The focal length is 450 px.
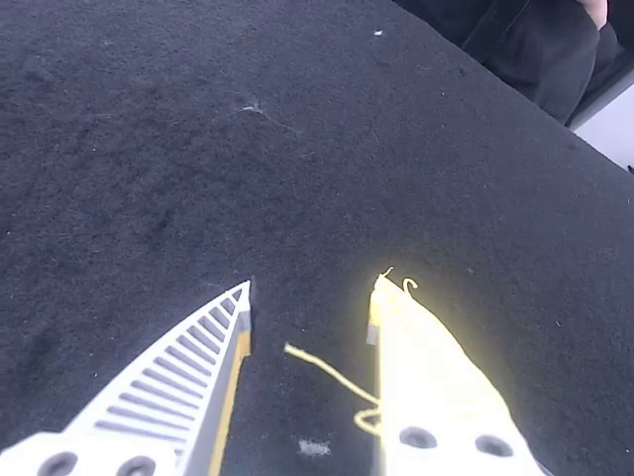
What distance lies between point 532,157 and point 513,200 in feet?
0.192

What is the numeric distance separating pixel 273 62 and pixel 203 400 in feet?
0.840

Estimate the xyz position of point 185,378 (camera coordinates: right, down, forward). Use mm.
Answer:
(-25, 31, 97)

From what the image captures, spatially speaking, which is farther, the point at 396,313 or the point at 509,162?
the point at 509,162

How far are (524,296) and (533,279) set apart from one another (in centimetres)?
1.7

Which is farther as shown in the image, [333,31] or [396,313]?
[333,31]

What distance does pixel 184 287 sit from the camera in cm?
20.6

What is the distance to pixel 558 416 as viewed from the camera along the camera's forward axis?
0.240 metres

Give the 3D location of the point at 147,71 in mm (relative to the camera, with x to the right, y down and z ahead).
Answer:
(-90, -92, 259)

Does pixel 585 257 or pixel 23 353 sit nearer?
pixel 23 353

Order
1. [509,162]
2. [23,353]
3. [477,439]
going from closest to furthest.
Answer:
[477,439] < [23,353] < [509,162]

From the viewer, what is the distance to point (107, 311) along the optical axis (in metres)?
0.191

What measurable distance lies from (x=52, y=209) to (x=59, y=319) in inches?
2.04

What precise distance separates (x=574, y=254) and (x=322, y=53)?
0.739 ft

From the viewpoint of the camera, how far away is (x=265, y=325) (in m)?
0.210

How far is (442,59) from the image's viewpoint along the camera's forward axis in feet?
1.240

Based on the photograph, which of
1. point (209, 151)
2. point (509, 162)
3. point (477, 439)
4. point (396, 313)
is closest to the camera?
point (477, 439)

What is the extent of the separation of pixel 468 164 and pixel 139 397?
28.6 centimetres

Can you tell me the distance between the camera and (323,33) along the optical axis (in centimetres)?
33.9

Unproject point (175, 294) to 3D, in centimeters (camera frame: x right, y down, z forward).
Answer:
(-5.8, 2.8, 20.4)

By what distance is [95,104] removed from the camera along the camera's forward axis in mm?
237

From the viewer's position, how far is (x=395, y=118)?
0.318 metres

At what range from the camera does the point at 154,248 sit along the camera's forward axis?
21.0 centimetres
